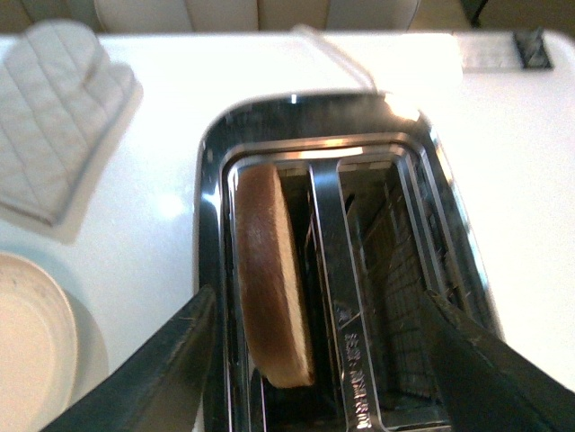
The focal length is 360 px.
### Which side would I find the bread on relative to my fingers, left or right?
left

